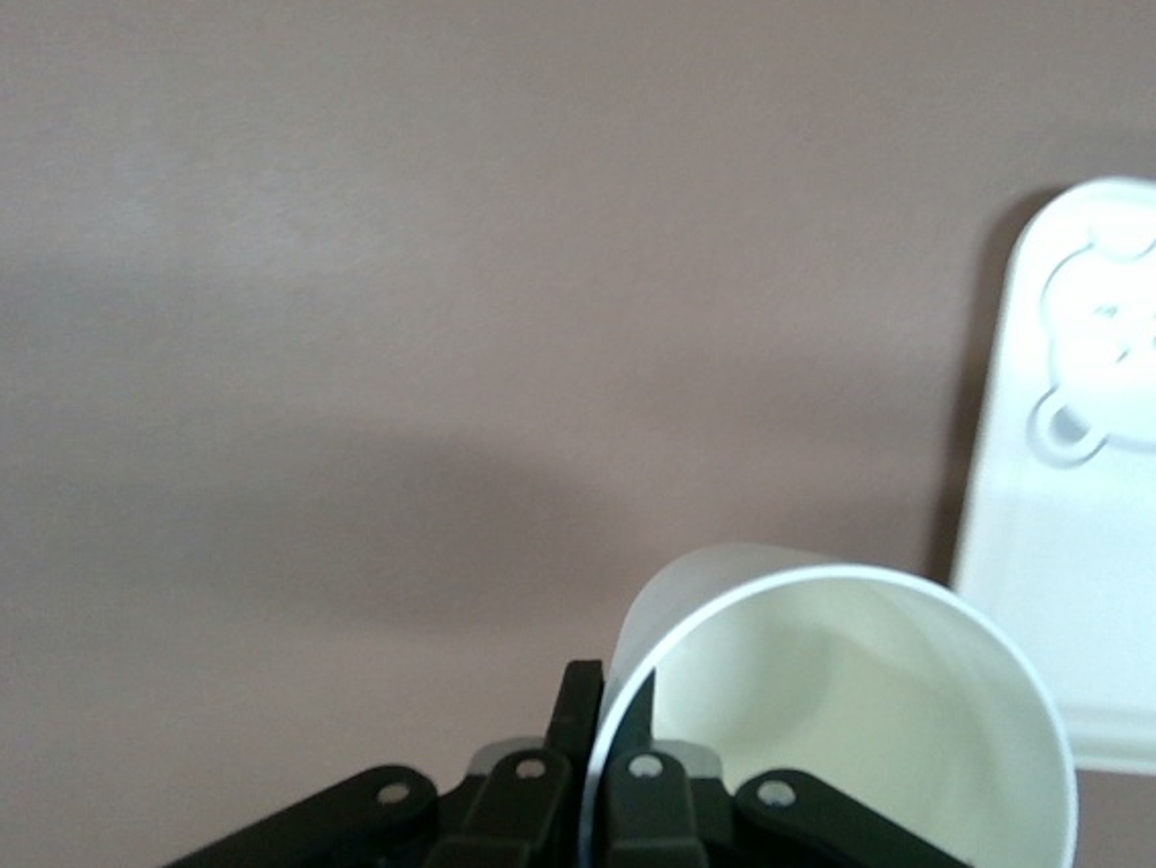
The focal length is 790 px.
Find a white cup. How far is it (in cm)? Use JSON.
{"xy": [856, 673], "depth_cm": 18.6}
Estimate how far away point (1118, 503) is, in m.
0.305
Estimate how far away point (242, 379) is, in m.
0.283
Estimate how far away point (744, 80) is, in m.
0.278
